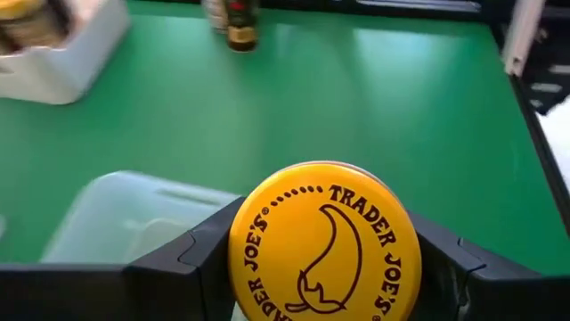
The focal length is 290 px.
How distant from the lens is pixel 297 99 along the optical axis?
36.5cm

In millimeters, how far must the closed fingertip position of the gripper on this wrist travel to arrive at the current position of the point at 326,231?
40

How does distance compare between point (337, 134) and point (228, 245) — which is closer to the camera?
point (228, 245)

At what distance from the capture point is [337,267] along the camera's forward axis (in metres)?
0.07

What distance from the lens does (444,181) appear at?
0.31m

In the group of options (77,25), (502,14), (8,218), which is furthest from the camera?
(502,14)

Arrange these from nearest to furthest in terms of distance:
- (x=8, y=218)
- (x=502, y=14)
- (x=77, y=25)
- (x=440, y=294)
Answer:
(x=440, y=294), (x=8, y=218), (x=77, y=25), (x=502, y=14)

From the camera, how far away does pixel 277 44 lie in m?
0.42

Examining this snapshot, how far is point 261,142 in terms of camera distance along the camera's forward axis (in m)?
0.33

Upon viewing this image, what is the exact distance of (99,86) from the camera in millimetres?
378

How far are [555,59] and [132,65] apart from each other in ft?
1.94

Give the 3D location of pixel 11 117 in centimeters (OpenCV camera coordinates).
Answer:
(-34.2, -5.7, 35.3)

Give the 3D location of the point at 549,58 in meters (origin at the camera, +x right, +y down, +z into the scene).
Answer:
(0.370, -0.149, 0.404)

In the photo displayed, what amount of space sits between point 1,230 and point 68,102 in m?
0.16

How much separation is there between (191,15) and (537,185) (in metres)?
0.51

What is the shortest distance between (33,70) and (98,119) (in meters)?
0.08

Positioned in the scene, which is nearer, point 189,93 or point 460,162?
point 460,162

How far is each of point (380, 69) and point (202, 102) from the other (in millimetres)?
239

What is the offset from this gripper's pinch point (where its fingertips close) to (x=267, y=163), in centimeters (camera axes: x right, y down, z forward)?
(-3.2, -1.9, 20.8)

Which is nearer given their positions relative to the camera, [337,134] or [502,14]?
[337,134]

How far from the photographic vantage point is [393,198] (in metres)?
0.07

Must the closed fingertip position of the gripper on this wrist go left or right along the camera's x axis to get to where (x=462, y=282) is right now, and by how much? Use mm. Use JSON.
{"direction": "right", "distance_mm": 25}

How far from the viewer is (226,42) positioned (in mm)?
420

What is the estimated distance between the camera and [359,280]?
67mm

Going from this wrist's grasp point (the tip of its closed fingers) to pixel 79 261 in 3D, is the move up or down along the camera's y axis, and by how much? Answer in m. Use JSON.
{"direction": "down", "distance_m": 0.054}

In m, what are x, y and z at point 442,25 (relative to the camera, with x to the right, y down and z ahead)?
(0.235, -0.210, 0.434)

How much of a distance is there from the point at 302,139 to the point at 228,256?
268mm
